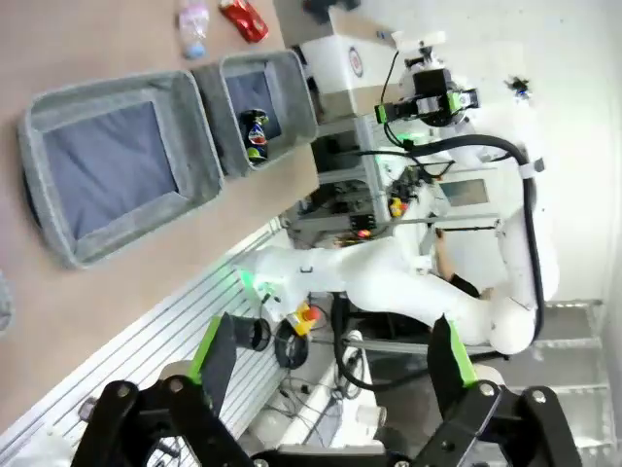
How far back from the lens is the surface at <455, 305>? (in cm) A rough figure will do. The depth of the surface at <455, 305> is 71 centimetres.
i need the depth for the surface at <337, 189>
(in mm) The surface at <337, 189> sits 2531 millimetres from the camera.
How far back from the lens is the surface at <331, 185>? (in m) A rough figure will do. From the lens, the surface at <331, 185> is about 2.53 metres away.
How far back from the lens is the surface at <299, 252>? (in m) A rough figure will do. The distance from the camera to the surface at <299, 252> is 0.92 metres.
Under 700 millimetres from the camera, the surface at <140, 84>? yes
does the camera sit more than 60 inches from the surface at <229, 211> no
